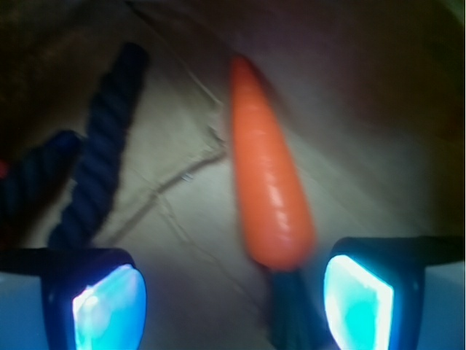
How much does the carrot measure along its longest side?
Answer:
9.5 cm
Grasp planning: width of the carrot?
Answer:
2.4 cm
